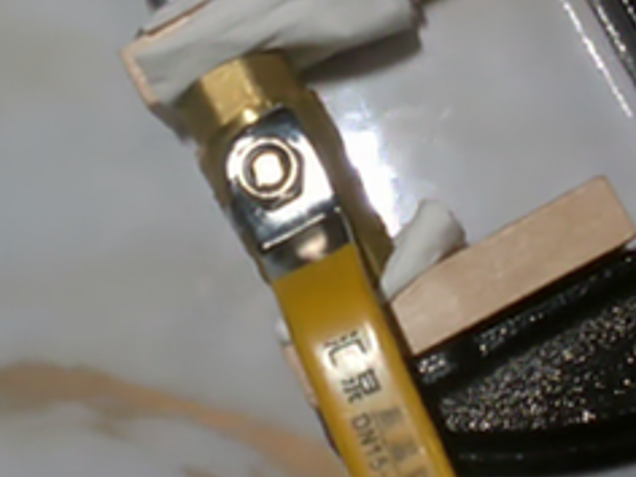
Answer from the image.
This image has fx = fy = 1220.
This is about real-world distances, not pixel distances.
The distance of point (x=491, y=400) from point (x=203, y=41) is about 87 mm.
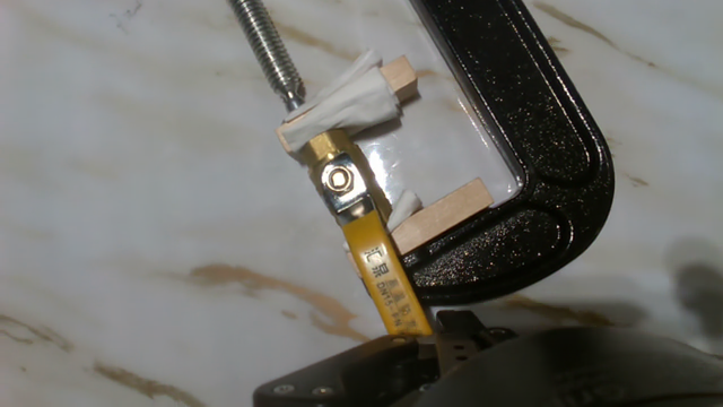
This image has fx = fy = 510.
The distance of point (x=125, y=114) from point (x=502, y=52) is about 210 mm.
